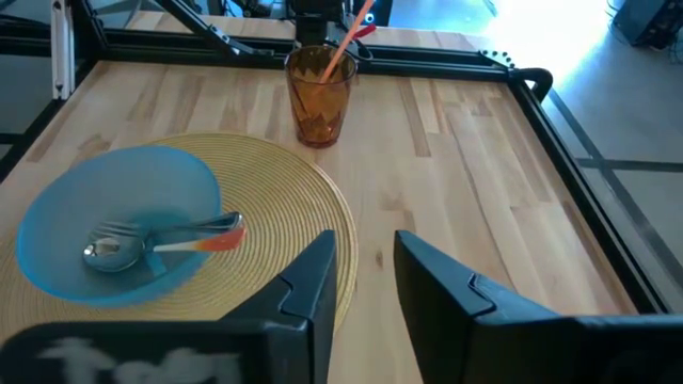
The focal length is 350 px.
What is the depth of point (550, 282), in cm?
38.2
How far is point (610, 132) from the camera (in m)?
1.971
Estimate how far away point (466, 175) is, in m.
0.477
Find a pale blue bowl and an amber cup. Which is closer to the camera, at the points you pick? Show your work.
Pale blue bowl: at (143, 185), depth ≈ 37.6 cm
Amber cup: at (318, 99), depth ≈ 42.0 cm
Depths: 37.6 < 42.0
Closer to the camera: pale blue bowl
